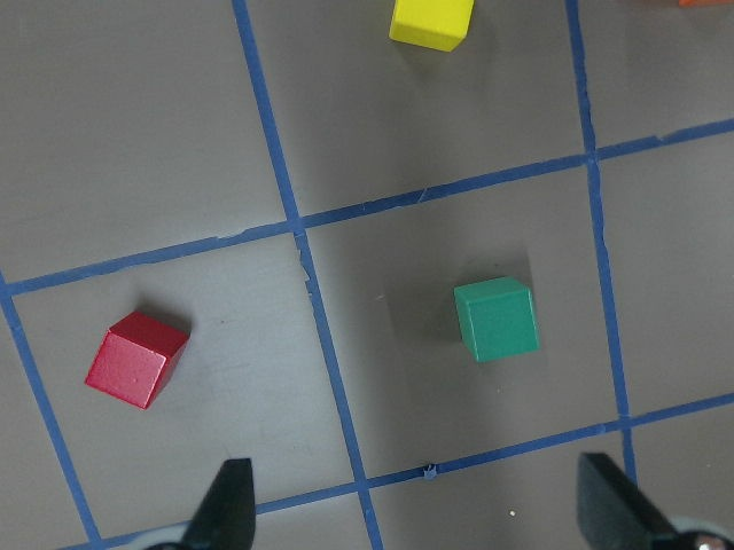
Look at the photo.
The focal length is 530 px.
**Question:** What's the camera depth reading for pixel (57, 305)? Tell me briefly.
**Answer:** Its depth is about 16.8in.

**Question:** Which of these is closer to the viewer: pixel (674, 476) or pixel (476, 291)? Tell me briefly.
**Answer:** Pixel (476, 291) is the nearer one.

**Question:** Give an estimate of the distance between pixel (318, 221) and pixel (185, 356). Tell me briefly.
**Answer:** Straight line: 6.2in.

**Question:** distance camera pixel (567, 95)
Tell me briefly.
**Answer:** Looks like 16.2in.

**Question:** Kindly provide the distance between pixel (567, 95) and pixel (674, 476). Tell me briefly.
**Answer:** Around 14.0in.

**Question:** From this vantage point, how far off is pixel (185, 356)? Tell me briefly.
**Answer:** Approximately 17.3in.

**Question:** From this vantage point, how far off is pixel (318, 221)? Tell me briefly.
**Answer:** The camera is 16.6in from pixel (318, 221).

